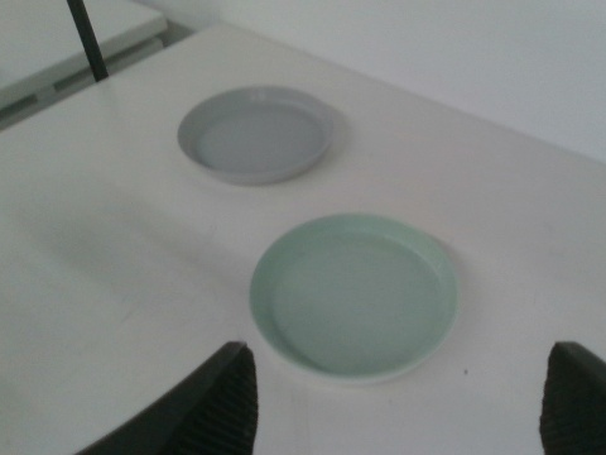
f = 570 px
### How far off is the mint green bowl seen at 354,293 from whoever took this picture (inches)?
20.6 in

### Would you say the mint green bowl seen at 354,293 is wider than 3.7 in?
Yes

### If you measured straight from the mint green bowl seen at 354,293 to the grey-blue bowl seen at 254,133 with a ruler, what would you get (inches)?
11.3 in

